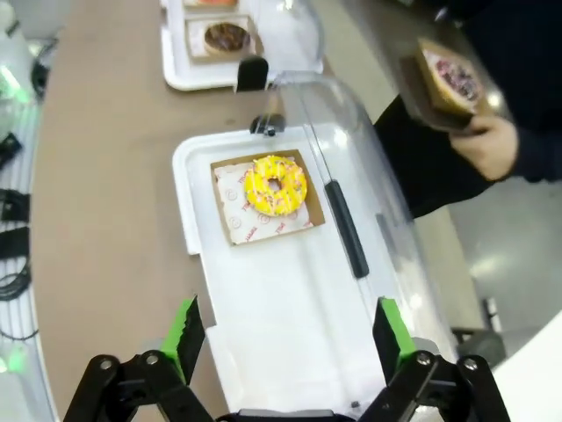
Which is the more faraway one, the cardboard box at (x=196, y=25) or the white case tray at (x=291, y=338)?
cardboard box

20 centimetres of clearance, enough for the yellow sprinkled donut?
yes

The yellow sprinkled donut at (x=272, y=202) is how far from the white case tray at (x=291, y=338) (cm)?
19.4

